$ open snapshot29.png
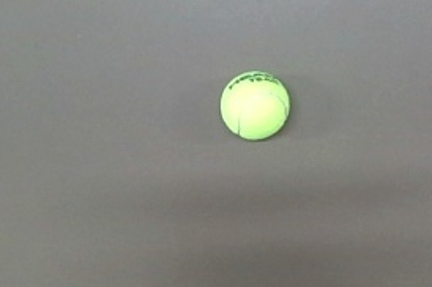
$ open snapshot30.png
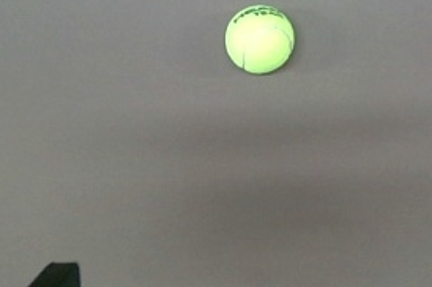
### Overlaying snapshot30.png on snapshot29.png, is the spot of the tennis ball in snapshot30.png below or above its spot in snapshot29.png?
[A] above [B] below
A

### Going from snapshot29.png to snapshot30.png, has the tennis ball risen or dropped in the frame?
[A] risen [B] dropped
A

